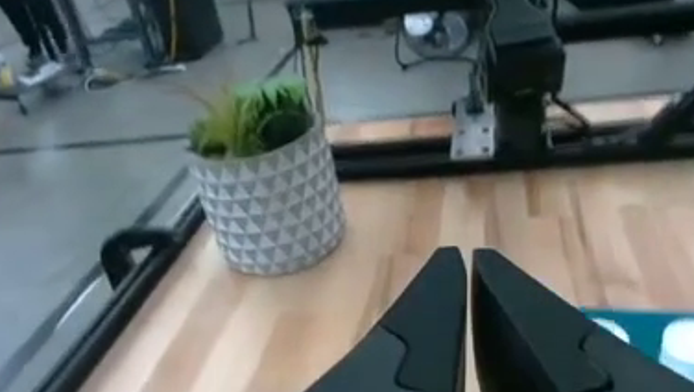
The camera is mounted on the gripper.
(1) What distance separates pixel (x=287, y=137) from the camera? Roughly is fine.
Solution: 56 centimeters.
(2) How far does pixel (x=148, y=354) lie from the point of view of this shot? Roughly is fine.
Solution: 53 centimeters.
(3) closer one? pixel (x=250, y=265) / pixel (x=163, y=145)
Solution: Pixel (x=250, y=265).
